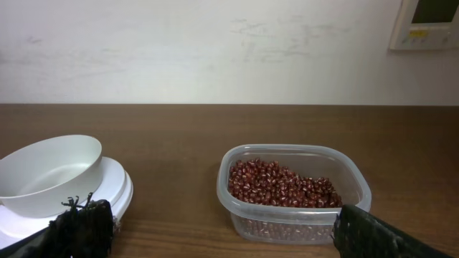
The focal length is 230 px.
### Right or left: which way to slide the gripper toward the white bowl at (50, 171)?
I'd say left.

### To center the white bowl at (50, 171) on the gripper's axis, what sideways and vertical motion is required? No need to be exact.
It's 25 cm left and 12 cm down.

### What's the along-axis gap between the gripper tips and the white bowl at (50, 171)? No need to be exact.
Approx. 20 cm.

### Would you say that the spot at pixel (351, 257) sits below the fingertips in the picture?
Yes.

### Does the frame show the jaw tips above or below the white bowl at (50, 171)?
In the frame, the jaw tips are below the white bowl at (50, 171).

